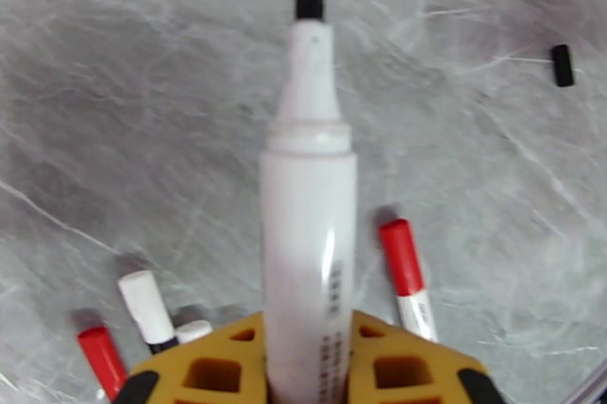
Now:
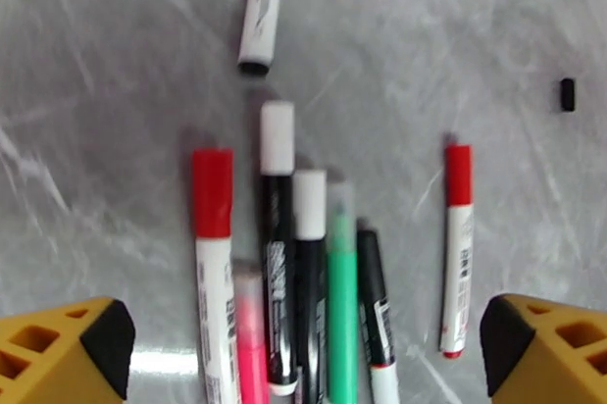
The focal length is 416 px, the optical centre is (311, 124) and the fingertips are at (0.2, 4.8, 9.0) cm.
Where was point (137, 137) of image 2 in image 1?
[37, 328]
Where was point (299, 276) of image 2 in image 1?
out of view
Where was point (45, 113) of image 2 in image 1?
out of view
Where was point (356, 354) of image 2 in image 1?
out of view
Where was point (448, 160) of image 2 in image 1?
[385, 242]
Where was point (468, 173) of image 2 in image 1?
[411, 252]
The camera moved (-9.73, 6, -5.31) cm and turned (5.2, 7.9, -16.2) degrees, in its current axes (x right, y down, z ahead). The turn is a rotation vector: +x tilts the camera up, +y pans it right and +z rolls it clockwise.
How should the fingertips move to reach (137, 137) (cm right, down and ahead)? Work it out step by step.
Match in image 1: (37, 328)
Lens distortion: too large to triangulate
Estimated depth ≈ 16.7 cm
Right of the camera ≈ -7.5 cm
Down from the camera ≈ 0.6 cm
From the fingertips = (right, down, depth) − fingertips = (-7.5, 0.6, 16.7) − (0.2, 4.8, 9.0) = (-7.7, -4.2, 7.7) cm
Is that point where the fingertips would close? no
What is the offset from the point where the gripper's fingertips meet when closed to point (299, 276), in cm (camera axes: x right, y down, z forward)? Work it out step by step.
Match in image 1: out of view, so can't triangulate
Estimated depth ≈ 18.4 cm
Right of the camera ≈ -0.6 cm
Down from the camera ≈ 7.0 cm
From the fingertips = (right, down, depth) − fingertips = (-0.6, 7.0, 18.4) − (0.2, 4.8, 9.0) = (-0.8, 2.2, 9.4) cm
Is that point where the fingertips would close? no
